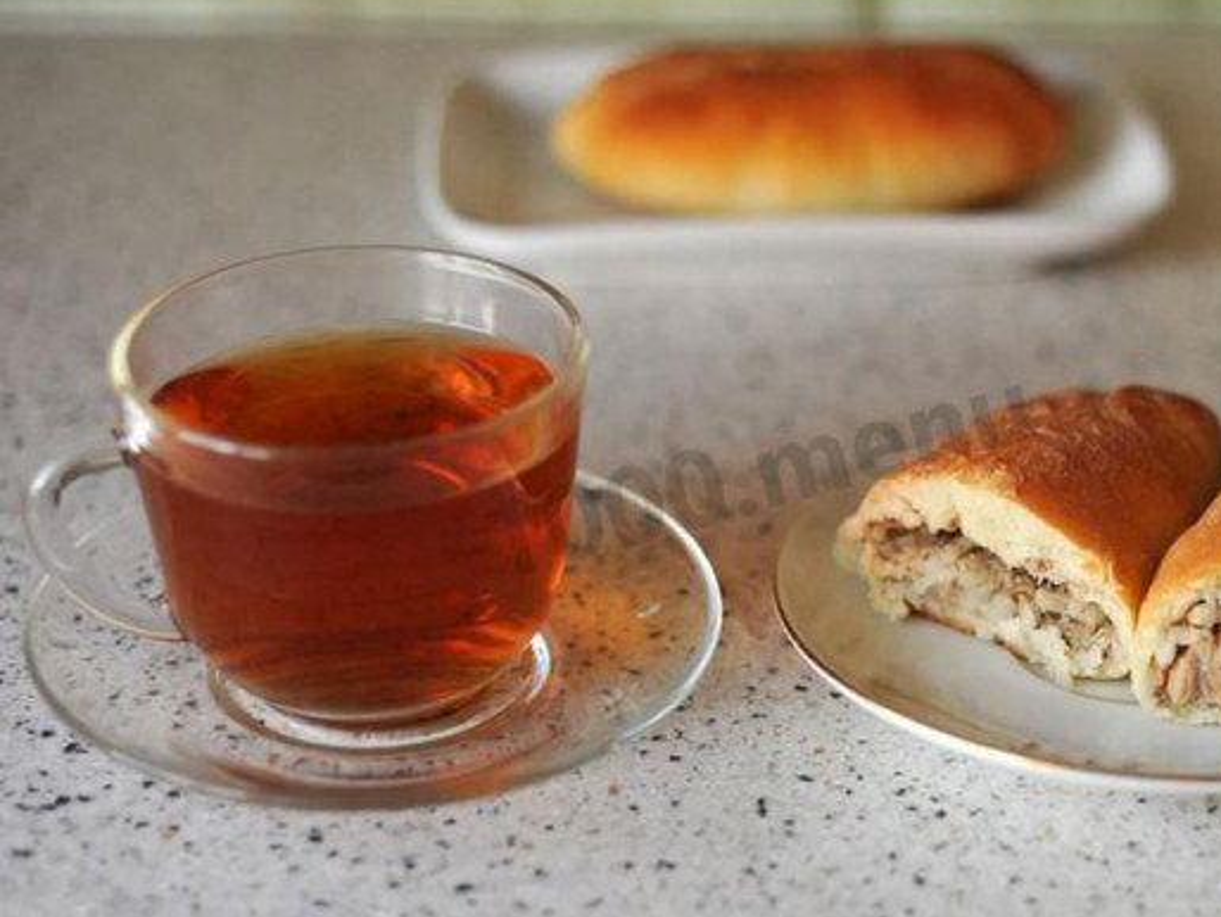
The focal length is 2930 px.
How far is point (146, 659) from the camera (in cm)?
61.0
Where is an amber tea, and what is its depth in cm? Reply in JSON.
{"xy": [362, 516], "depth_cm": 55.9}
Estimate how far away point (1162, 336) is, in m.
0.810
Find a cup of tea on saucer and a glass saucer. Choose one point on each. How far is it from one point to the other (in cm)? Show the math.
Cup of tea on saucer: pixel (348, 504), depth ≈ 55.8 cm
Glass saucer: pixel (564, 721), depth ≈ 59.2 cm
Offset in the image plane ≈ 5.9 cm
Depth offset = 59.2 - 55.8 = 3.4 cm
Straight-line distance = sqrt(offset in the image plane^2 + depth offset^2) = sqrt(5.9^2 + 3.4^2) = 6.8 cm
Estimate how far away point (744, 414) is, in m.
0.760
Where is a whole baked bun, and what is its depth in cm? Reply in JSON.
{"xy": [811, 129], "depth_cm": 84.6}
